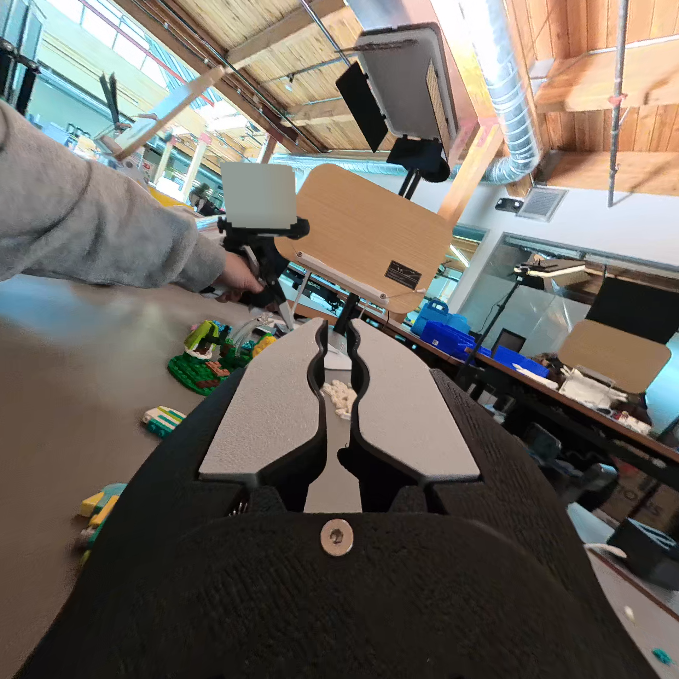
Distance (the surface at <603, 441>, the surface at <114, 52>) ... 7.422 metres
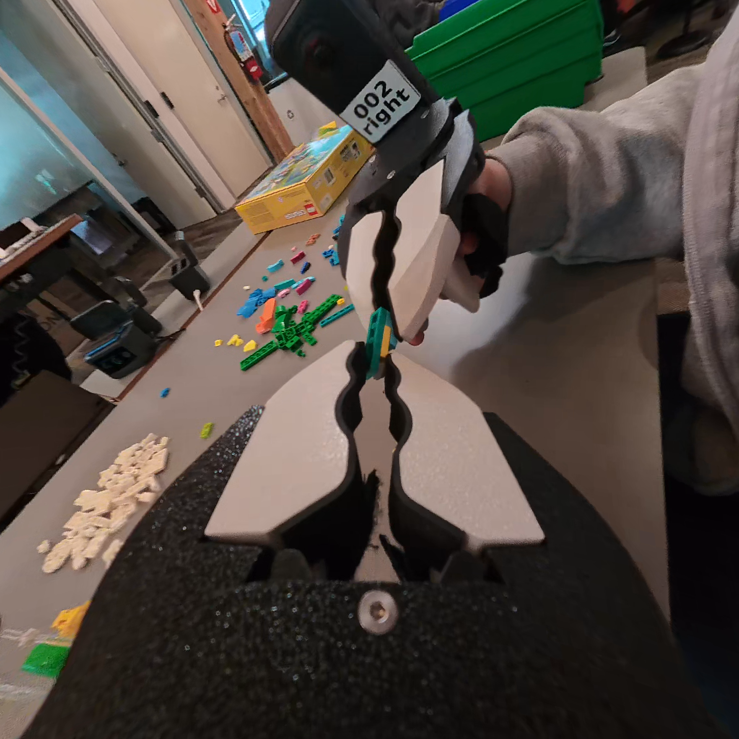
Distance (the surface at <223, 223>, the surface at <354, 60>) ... 4.428 metres
